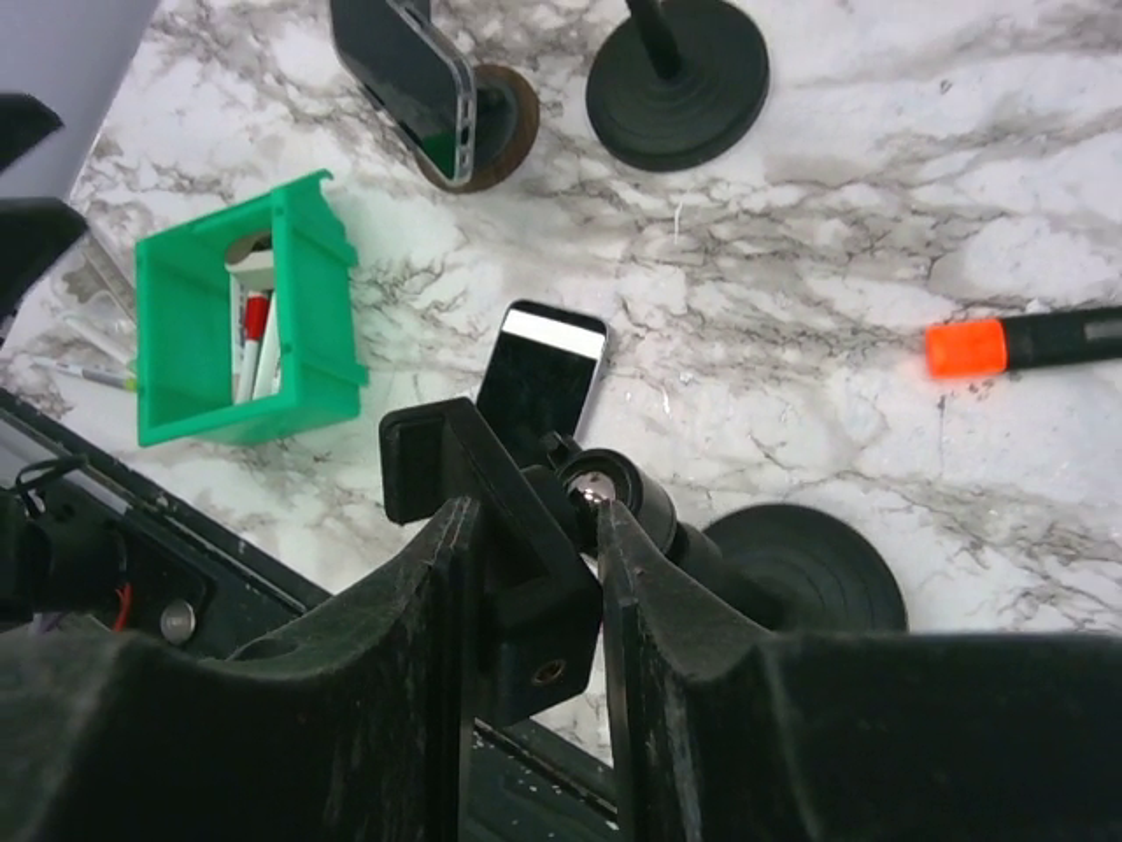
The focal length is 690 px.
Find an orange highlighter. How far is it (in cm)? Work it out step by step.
Location: (991, 346)
Endpoints: (1022, 317), (1027, 368)
Apparent size = √((1027 - 1022)² + (368 - 317)²) = 51 px
Actual size ≈ 2.5 cm
Depth = focal length × actual size / apparent size = 690 × 2.5 / 51 = 33.8 cm
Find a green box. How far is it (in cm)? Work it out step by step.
Location: (184, 360)
Endpoints: (138, 321), (350, 301)
Apparent size = √((350 - 138)² + (321 - 301)²) = 213 px
Actual size ≈ 13.2 cm
Depth = focal length × actual size / apparent size = 690 × 13.2 / 213 = 42.8 cm
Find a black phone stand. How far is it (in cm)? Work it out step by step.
Location: (679, 78)
Endpoints: (588, 85), (768, 85)
Apparent size = 768 - 588 = 180 px
Actual size ≈ 11.1 cm
Depth = focal length × actual size / apparent size = 690 × 11.1 / 180 = 42.5 cm
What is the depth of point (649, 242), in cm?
41.7
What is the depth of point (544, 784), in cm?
38.6
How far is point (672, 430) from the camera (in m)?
0.394
